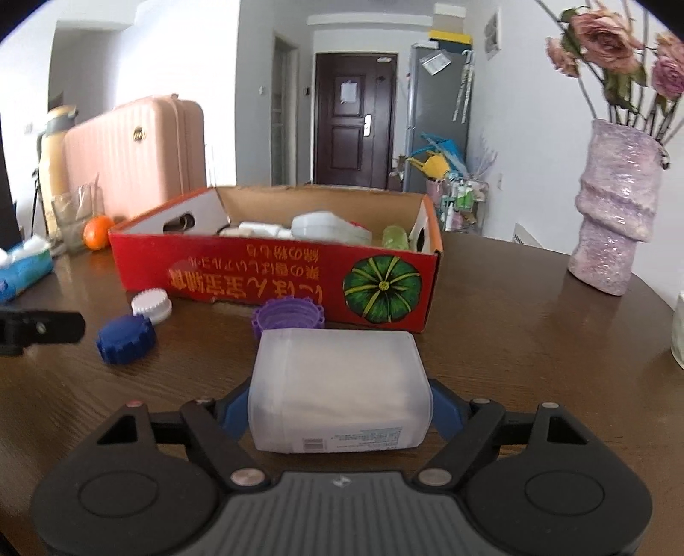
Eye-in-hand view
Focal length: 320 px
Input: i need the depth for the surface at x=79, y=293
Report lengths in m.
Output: 0.294 m or so.
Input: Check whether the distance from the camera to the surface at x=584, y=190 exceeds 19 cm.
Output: Yes.
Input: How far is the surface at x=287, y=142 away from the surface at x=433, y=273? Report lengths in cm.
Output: Straight line: 397.2 cm.
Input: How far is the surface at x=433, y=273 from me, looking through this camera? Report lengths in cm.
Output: 22.2 cm from the camera.
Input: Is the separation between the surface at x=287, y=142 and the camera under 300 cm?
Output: No.
